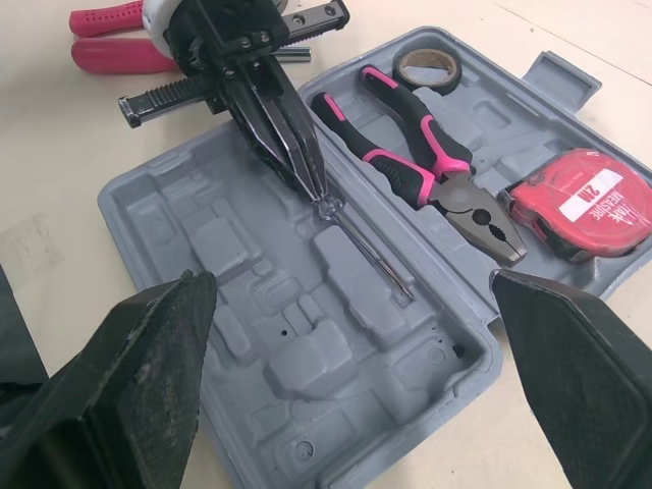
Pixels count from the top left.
<question>Roughly how far is the spot at <99, 67> from the spot at <232, 64> in the actual scene, in mm?</question>
<answer>171mm</answer>
<question>Roughly how far is the spot at <241, 261> from the spot at <136, 239> in the actual scene, in mm?</question>
<answer>60mm</answer>
<question>Roughly how far is the spot at <224, 282> from the spot at <524, 189> in the actual scene, in mm?</question>
<answer>156mm</answer>
<question>Distance of the spot at <524, 189> from the lens, in mm?</question>
<answer>201mm</answer>
<question>I need to know: is the spot at <224, 282> over 100mm from the camera? True or false?</question>
<answer>True</answer>
